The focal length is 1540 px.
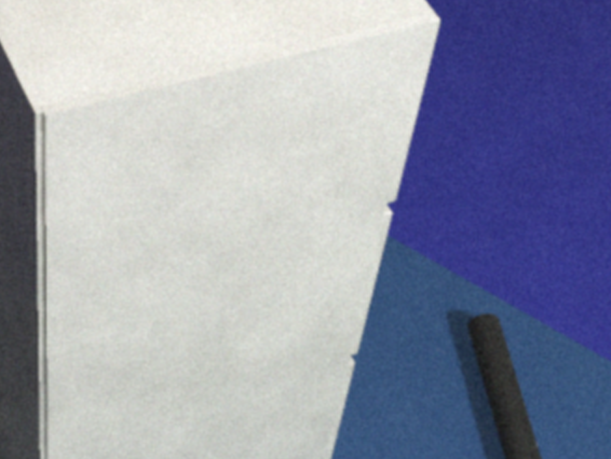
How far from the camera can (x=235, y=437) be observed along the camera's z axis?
977 mm

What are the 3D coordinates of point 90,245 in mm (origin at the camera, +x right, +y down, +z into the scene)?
(-109, 8, 772)

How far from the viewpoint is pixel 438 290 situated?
122.6 cm

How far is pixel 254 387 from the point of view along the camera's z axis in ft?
3.09

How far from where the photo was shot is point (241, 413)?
0.96 metres

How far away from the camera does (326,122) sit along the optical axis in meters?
0.79

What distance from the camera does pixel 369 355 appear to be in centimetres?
117.4

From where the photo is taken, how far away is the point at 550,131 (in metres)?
2.26

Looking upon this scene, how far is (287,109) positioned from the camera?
76.3cm

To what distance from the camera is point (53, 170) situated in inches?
28.32
